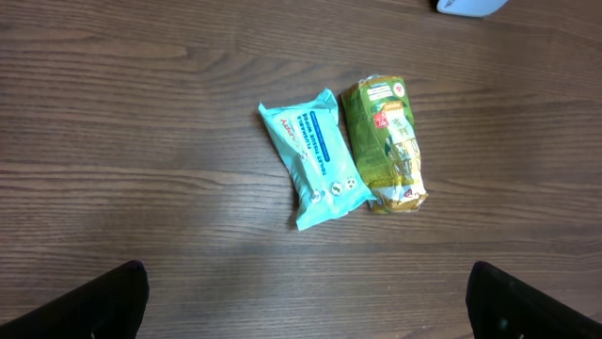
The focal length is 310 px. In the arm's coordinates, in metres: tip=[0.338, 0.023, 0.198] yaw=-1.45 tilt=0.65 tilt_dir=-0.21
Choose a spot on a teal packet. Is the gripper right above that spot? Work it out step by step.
Teal packet: pixel (333, 191)
Where the gripper would land: (248, 235)
Offset right in the image: about 0.075 m
Offset up in the image: about 0.042 m
Image right, in the arm's axes = (cos(yaw), sin(yaw)) = (cos(-1.45), sin(-1.45)) = (0.121, -0.993)
Image up, in the arm's axes = (-sin(yaw), cos(yaw)) = (0.993, 0.121)
Move = offset right * image right + offset up * image up = 0.075 * (0.121, -0.993) + 0.042 * (0.993, 0.121) = (0.051, -0.069) m
New position = tip + move = (0.338, 0.023) + (0.051, -0.069) = (0.389, -0.046) m
Length of the move = sqrt(0.051^2 + (-0.069)^2) = 0.086 m
Lined up (within 0.02 m)? 0.086 >= 0.02, so no
